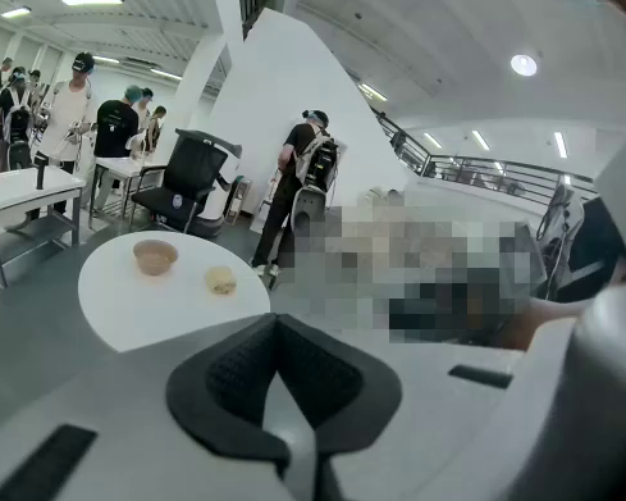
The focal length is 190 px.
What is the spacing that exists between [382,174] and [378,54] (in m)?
4.264

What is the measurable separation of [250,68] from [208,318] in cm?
355.9

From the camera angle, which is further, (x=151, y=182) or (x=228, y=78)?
(x=228, y=78)

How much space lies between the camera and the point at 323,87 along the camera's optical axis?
103.09 inches

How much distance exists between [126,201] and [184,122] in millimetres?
1162

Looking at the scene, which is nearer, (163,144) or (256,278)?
(256,278)

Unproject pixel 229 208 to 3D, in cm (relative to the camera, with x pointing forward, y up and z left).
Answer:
(246.2, 57.9, 115.3)

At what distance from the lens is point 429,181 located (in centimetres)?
562.2

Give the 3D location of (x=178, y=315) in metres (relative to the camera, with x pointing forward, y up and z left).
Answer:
(0.353, -0.154, 0.284)

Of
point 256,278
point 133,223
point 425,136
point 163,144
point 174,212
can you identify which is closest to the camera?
point 256,278

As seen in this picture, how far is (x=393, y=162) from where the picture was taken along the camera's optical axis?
3658 millimetres

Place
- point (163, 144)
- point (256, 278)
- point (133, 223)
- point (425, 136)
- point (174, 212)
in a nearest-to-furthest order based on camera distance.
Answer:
point (256, 278) < point (174, 212) < point (133, 223) < point (163, 144) < point (425, 136)

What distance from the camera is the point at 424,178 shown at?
5781 mm

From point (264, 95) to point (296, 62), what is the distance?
2.734 feet

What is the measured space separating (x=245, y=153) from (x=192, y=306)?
9.841 ft

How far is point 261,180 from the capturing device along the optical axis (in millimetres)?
3003

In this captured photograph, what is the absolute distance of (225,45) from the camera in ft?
4.863

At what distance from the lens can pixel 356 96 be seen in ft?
9.368

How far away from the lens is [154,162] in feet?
5.343

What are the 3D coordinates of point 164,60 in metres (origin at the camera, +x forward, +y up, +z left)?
(2.197, 4.190, 3.141)

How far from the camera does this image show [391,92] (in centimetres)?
564.4

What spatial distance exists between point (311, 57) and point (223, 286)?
12.483ft

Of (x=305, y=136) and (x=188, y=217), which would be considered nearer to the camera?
(x=188, y=217)
